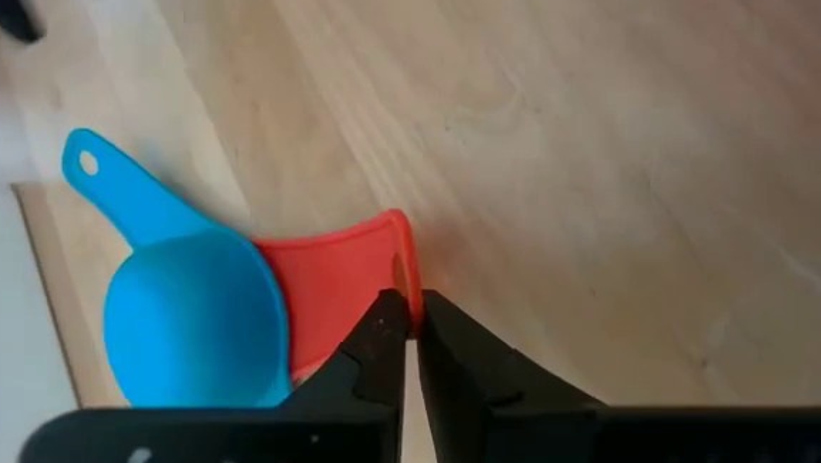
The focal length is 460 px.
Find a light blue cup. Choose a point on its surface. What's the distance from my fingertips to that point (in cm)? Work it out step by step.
Where the fingertips would meet: pixel (412, 318), depth ~ 11.0 cm
Light blue cup: pixel (197, 328), depth ~ 12.9 cm
Ahead = object depth - fingertip depth = 12.9 - 11.0 = 1.9 cm
Right of the fingertips ~ -5.8 cm
Down from the fingertips ~ 0.6 cm
Straight-line distance = sqrt(ahead**2 + right**2 + down**2) = sqrt(1.9**2 + (-5.8)**2 + 0.6**2) = 6.1 cm
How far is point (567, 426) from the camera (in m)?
0.039
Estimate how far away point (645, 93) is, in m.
0.090
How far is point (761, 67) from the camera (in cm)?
8.0
